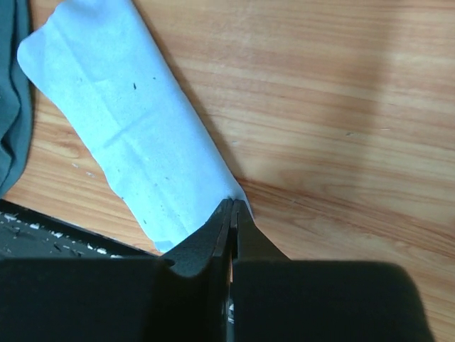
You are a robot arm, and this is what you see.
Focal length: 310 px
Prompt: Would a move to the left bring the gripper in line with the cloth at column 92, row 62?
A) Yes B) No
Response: A

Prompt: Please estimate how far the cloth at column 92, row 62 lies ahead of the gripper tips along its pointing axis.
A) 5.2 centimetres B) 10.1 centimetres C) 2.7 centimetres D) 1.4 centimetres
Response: A

